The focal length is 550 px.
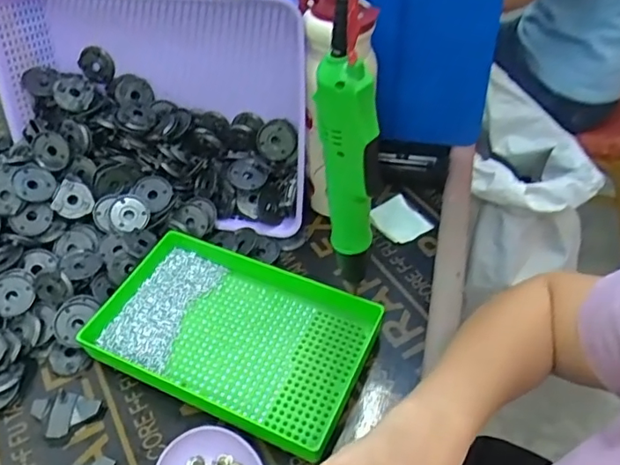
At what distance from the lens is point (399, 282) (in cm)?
56.3

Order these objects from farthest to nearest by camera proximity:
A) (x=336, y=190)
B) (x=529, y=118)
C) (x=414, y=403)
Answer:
(x=529, y=118) > (x=336, y=190) > (x=414, y=403)

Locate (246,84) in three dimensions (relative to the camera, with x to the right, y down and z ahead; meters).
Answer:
(-0.076, -0.175, 0.650)

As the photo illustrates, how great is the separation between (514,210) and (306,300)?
586 millimetres

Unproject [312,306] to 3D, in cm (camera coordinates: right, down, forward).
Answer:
(0.2, 7.1, 53.0)

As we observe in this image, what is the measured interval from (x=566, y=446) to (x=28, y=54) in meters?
1.138

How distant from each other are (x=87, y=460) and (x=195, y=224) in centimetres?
25.1

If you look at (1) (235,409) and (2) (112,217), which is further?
(2) (112,217)

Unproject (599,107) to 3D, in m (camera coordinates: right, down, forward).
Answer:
(0.548, -0.236, 1.034)

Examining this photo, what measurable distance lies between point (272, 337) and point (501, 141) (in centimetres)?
71.4

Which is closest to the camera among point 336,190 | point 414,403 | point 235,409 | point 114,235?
point 414,403

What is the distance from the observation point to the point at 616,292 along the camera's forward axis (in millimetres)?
368

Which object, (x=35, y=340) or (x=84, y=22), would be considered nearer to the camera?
(x=35, y=340)

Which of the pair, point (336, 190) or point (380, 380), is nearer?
point (336, 190)

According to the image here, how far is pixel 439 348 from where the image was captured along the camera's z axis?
510mm

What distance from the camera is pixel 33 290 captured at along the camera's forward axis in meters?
0.533

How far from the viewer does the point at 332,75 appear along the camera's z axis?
0.345 metres

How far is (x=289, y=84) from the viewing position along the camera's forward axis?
0.567 meters

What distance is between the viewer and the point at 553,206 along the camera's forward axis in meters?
0.924

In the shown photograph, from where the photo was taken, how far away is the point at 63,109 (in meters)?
0.596

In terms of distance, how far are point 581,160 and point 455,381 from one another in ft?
2.379

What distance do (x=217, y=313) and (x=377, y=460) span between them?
0.882ft

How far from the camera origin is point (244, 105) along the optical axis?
68.1 centimetres
